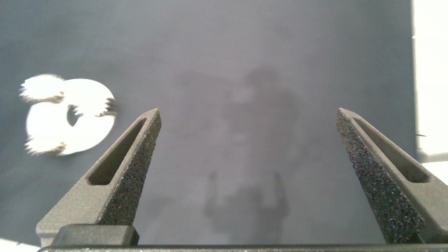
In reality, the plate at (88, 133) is 166mm wide.
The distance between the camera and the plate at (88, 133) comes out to 402mm.
